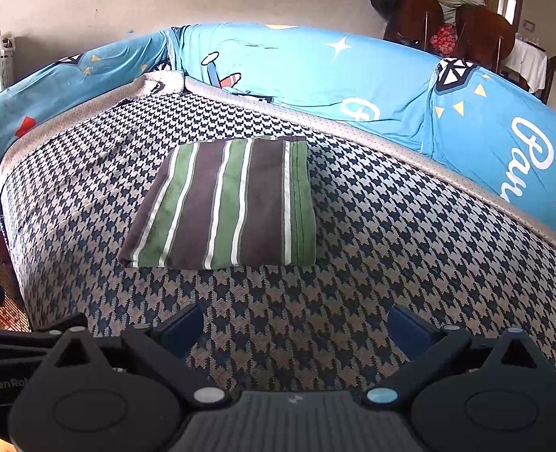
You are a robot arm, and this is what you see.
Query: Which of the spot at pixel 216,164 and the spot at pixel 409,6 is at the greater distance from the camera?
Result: the spot at pixel 409,6
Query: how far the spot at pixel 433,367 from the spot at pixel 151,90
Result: 798 mm
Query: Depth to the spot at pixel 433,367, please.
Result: 58 mm
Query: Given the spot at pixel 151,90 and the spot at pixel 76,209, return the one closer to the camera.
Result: the spot at pixel 76,209
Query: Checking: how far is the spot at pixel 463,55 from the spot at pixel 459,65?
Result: 1337 mm
